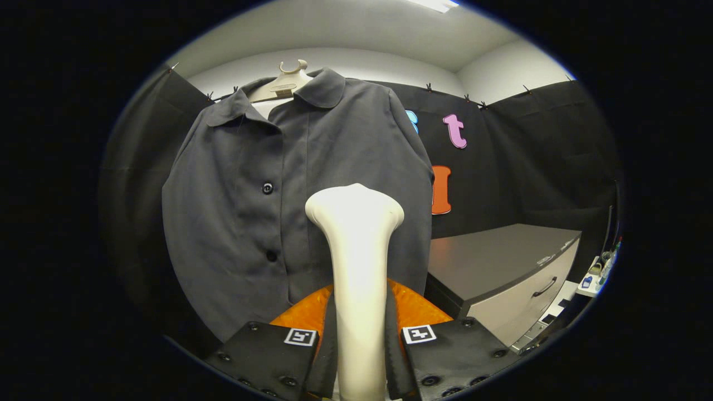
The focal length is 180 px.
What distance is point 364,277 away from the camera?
0.367 ft

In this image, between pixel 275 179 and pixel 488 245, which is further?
pixel 488 245

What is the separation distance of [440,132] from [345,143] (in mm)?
1057

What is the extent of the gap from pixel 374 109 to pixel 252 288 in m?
0.368

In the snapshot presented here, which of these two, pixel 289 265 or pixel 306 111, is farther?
pixel 306 111

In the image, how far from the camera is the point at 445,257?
0.324 meters

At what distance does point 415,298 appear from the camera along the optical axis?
10.5 cm

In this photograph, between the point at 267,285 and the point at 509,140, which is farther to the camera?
the point at 509,140

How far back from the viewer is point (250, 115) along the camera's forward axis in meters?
0.205

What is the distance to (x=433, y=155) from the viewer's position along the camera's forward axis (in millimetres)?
1011

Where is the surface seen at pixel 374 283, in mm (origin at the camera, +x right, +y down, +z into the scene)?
(8, 57, 110)

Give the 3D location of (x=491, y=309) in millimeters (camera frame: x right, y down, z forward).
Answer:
(201, 181, 184)

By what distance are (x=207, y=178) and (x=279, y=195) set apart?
0.131 m

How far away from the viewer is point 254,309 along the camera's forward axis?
0.618 feet

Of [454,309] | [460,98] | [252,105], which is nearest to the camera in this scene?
[454,309]

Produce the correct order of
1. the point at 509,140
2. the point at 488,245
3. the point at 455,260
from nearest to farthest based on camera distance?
the point at 455,260 < the point at 488,245 < the point at 509,140

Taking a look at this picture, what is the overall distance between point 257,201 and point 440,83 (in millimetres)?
2623

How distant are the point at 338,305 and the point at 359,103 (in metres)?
0.319

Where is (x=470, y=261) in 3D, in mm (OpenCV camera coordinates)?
(205, 117, 288)

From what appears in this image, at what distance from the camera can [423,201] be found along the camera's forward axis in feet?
0.795

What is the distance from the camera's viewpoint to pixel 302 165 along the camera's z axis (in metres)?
0.230

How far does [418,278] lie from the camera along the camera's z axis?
220 mm
